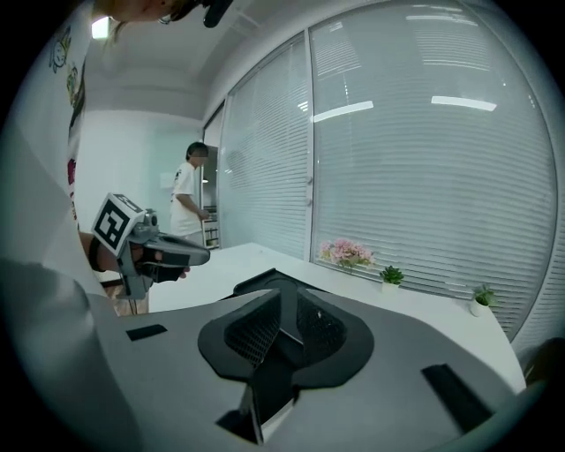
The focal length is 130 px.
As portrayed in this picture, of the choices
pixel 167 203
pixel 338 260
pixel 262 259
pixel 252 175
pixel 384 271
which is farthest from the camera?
pixel 167 203

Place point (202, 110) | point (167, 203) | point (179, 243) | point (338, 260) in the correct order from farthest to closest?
point (202, 110)
point (167, 203)
point (338, 260)
point (179, 243)

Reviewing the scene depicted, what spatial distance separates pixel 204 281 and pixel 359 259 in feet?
1.810

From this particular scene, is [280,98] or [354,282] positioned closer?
[354,282]

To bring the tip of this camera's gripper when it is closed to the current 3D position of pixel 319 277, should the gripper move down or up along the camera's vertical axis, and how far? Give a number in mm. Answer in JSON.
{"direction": "down", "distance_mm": 156}

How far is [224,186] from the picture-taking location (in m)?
1.197

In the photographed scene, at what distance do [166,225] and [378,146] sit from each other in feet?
6.693

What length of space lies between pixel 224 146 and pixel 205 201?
1162mm

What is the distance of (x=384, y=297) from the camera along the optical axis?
0.333m

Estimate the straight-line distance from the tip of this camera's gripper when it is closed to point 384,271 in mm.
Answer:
435

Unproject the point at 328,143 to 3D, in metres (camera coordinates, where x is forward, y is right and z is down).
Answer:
(0.501, 0.177, -0.332)

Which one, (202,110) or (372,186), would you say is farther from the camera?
(202,110)

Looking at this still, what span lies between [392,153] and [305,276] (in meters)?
0.541

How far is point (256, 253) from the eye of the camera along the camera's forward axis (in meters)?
0.697

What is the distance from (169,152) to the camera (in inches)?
52.33

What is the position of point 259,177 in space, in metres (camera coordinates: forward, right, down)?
(0.813, -0.168, -0.288)

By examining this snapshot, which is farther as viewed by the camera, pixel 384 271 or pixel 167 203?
pixel 167 203

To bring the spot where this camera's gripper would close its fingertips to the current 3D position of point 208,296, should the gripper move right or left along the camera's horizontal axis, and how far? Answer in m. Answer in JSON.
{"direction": "left", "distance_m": 0.228}

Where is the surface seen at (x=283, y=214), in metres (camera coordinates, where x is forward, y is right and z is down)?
(0.699, -0.014, -0.039)

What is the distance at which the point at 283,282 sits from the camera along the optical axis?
0.326 m

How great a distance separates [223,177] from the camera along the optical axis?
1203mm

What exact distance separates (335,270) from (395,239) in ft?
0.855

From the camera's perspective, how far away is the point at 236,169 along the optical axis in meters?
1.025

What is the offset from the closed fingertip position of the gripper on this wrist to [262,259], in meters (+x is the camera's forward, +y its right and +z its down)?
(0.514, -0.107, 0.127)

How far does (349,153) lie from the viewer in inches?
17.85

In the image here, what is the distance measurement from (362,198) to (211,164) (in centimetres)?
232.1

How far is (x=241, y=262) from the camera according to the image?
58.5 centimetres
